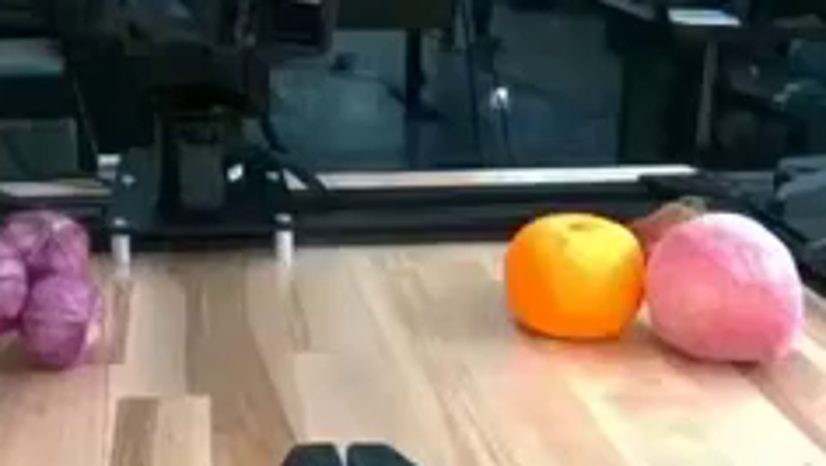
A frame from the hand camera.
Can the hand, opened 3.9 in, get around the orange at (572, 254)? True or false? True
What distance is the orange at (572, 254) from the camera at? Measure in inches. Roughly 23.8 in
